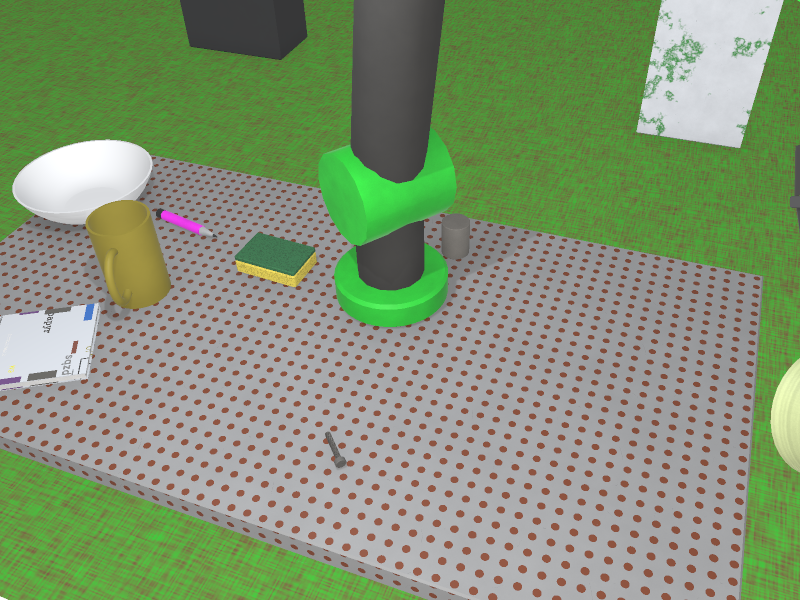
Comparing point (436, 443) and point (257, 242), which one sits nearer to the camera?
point (436, 443)

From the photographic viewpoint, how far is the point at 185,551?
142.8cm

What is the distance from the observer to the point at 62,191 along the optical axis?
3.708 ft

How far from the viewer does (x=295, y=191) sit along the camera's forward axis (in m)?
1.128

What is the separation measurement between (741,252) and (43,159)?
167.2 cm

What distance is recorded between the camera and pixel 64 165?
1142 mm

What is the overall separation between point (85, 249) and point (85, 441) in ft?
1.108

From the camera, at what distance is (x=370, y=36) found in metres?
0.680

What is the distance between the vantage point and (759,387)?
1680mm

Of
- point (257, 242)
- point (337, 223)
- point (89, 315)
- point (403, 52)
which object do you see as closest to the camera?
point (403, 52)

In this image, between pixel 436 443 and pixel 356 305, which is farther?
pixel 356 305

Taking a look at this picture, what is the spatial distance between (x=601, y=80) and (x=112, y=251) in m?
2.289

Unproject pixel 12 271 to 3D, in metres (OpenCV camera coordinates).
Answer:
(-0.503, -0.037, 1.009)

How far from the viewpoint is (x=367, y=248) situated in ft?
2.864

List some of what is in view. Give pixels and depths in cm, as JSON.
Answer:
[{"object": "bowl", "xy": [82, 179], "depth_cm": 114.9}, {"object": "sponge", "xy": [276, 259], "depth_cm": 97.0}]

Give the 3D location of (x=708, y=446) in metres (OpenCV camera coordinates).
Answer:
(0.304, 0.144, 0.767)

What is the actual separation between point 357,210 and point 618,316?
1.103ft

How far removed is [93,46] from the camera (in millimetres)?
3141
